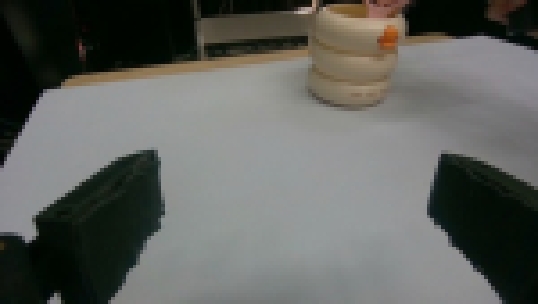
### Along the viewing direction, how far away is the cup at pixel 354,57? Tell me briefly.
Depth: 0.294 m.

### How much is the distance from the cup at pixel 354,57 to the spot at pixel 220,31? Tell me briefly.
1.542 m

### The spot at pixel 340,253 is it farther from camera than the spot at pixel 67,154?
no

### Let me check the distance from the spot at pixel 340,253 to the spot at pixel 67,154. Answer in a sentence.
I get 0.260 m.

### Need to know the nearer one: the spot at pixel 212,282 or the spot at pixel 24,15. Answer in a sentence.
The spot at pixel 212,282 sits closer.

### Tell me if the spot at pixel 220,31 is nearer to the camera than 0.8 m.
no

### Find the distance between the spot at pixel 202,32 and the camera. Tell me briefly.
Depth: 1.622 m.

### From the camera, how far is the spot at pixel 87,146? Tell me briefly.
0.269 m from the camera.

